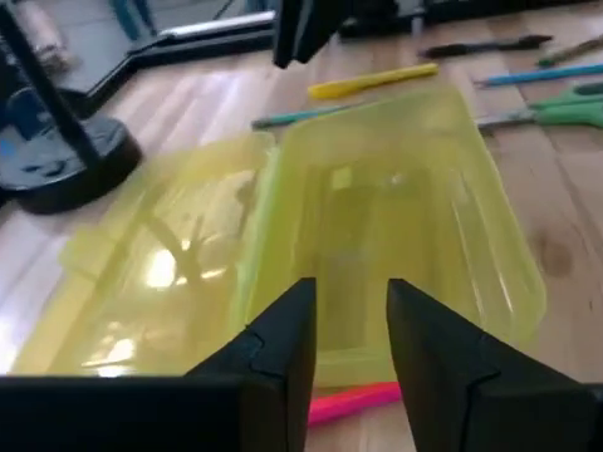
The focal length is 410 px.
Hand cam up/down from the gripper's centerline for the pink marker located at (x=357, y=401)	down
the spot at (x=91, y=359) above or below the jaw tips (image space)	below
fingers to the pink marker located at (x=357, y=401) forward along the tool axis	2 inches
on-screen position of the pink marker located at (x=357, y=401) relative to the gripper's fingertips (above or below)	below
